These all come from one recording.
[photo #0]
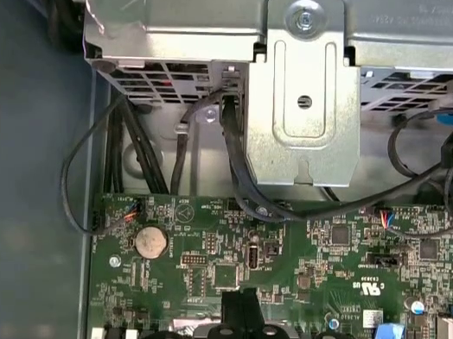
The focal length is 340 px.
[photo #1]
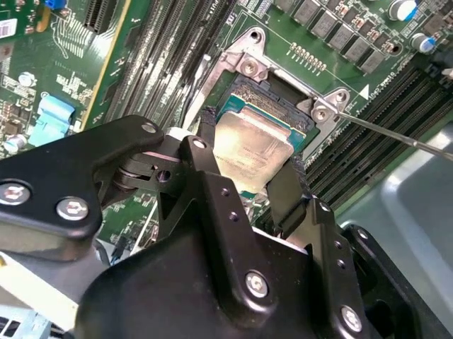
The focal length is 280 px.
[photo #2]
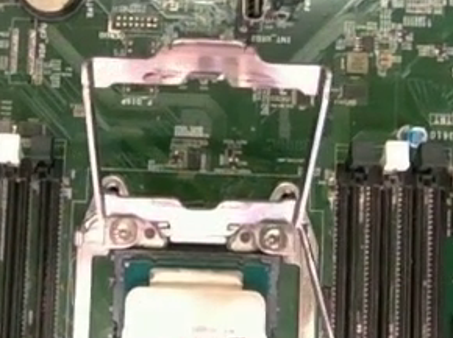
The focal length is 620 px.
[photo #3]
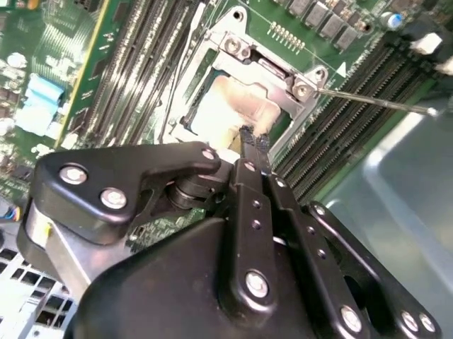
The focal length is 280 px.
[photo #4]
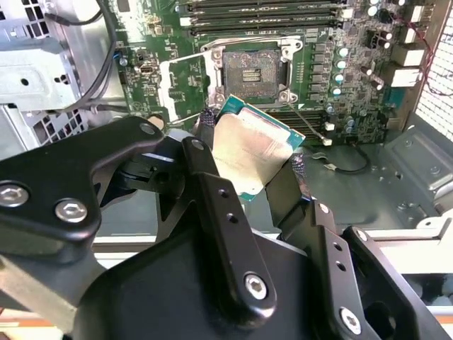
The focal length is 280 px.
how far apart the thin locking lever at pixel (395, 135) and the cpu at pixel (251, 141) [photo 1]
63 mm

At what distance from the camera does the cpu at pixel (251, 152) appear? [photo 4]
146 mm

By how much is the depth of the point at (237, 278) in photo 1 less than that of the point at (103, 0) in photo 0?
38 mm

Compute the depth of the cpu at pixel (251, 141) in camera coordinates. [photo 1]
143 mm

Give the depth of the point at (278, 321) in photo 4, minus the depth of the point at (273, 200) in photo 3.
-46 mm

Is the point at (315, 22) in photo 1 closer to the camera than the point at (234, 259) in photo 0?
yep

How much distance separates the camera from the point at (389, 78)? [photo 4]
279 mm

